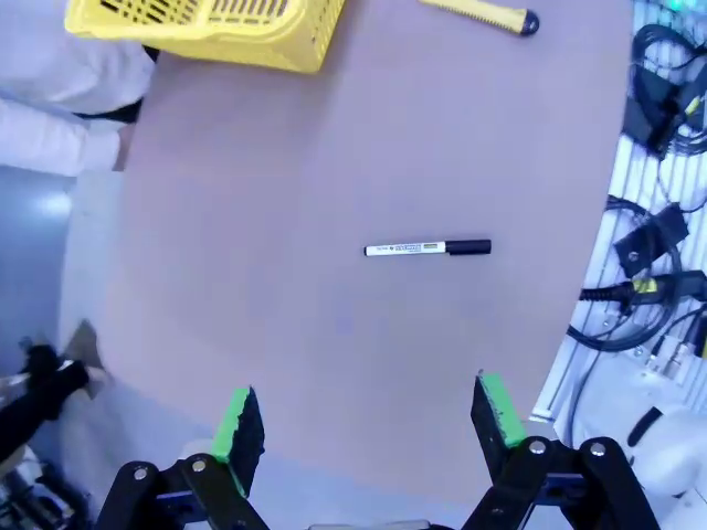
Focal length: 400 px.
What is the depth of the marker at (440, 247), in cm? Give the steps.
True size: about 13.7 cm
Opposite edges: (365, 248), (490, 247)
Size in the image = sqrt((490 - 365)^2 + (248 - 247)^2) = 125 px
Depth = focal length * true size / size in the image = 400 * 13.7 / 125 = 43.8 cm
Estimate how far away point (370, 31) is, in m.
0.399
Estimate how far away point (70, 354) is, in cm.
161.3
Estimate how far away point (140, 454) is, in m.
1.630
